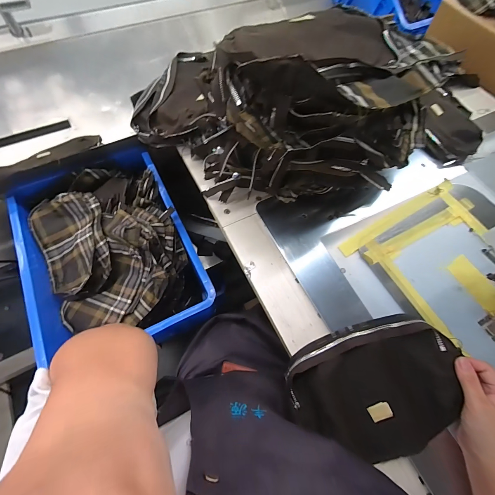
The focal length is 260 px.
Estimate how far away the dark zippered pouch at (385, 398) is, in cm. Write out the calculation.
Edges: (287, 389), (462, 389)
Physical span: about 23.5 cm
Span in the image = 462 - 287 = 175 px
Distance = focal length * physical span / span in the image = 260 * 23.5 / 175 = 34.9 cm
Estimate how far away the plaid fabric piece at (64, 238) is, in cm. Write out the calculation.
Edges: (60, 193), (93, 295)
Physical span: about 26.0 cm
Span in the image = sqrt((93 - 60)^2 + (295 - 193)^2) = 107 px
Distance = focal length * physical span / span in the image = 260 * 26.0 / 107 = 63.2 cm
